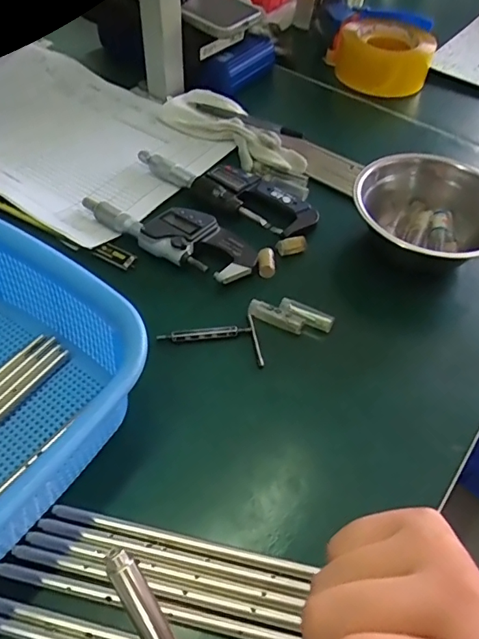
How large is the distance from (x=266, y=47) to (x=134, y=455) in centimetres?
48.5

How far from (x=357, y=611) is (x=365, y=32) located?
618 mm

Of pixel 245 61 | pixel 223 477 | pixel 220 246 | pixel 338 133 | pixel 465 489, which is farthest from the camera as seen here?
pixel 465 489

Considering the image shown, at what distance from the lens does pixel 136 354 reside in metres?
0.269

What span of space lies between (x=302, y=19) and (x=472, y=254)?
481mm

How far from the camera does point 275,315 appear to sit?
371 mm

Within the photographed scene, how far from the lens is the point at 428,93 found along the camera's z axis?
0.595 metres

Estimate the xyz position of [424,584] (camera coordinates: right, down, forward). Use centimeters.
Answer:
(5.5, 7.9, 14.7)

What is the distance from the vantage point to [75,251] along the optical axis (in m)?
0.416

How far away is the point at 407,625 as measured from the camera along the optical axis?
13.9 centimetres

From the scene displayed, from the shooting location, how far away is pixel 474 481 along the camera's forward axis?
1.004 m

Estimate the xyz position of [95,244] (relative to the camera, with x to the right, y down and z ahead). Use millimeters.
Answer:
(-119, -61, 409)

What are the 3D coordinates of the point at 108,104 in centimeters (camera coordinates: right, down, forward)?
(-14.5, -23.9, 55.2)

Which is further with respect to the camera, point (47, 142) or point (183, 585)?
point (47, 142)

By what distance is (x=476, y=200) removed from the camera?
41.4 centimetres

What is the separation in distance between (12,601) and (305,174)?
0.401 m

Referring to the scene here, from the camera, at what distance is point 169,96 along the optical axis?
538 mm

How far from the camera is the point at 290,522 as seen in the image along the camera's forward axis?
0.287 meters

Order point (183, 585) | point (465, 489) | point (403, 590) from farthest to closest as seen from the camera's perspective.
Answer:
1. point (465, 489)
2. point (183, 585)
3. point (403, 590)

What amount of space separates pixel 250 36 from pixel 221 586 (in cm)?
55.9

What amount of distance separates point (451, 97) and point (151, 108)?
1.134ft

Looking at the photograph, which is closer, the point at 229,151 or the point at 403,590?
the point at 403,590

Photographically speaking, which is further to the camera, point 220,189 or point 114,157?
point 114,157
